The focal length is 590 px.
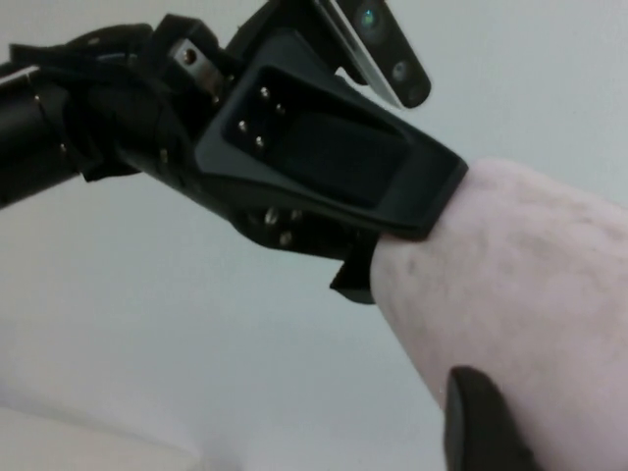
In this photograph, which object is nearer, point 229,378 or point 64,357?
point 229,378

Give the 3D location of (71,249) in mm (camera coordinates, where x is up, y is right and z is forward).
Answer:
(-2, -348, 865)

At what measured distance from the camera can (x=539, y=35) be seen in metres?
0.63

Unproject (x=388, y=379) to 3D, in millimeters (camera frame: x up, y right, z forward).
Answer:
(-159, 92, 722)

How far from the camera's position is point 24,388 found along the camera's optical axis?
972 millimetres

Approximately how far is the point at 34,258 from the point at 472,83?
2.180 feet

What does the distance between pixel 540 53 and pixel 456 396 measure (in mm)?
608

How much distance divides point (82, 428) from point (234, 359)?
31.7 cm

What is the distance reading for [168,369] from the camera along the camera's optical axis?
891 millimetres

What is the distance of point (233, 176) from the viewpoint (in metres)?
0.17

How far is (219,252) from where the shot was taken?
31.19 inches

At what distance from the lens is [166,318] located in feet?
2.82

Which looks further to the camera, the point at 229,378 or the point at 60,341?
the point at 60,341

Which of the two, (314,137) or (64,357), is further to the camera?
(64,357)

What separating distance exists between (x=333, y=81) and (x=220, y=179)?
4.1 cm

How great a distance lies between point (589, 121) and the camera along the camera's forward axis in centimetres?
62.5

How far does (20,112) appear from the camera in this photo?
0.27m

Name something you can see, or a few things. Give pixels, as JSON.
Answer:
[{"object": "cup", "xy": [530, 285]}]
